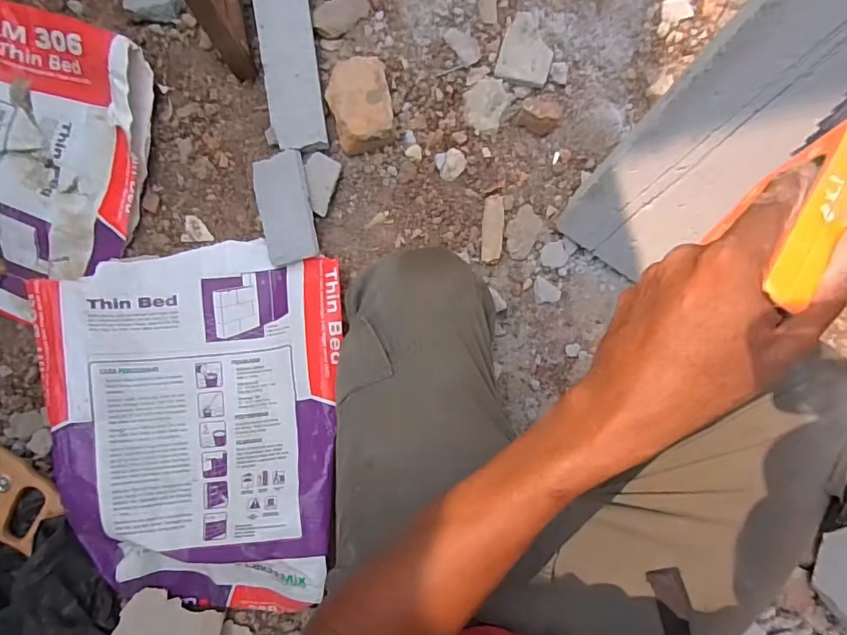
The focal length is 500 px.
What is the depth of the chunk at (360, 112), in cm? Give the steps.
Opposite edges: (349, 58), (370, 152)
True span ≈ 13.2 cm
Apparent span = √((370 - 349)² + (152 - 58)²) = 96 px
Depth = focal length · true span / apparent span = 500 · 13.2 / 96 = 68.8 cm
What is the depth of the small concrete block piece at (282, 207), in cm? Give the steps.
Opposite edges: (273, 155), (295, 263)
True span ≈ 15.4 cm
Apparent span = √((295 - 273)² + (263 - 155)²) = 110 px
Depth = focal length · true span / apparent span = 500 · 15.4 / 110 = 70.0 cm
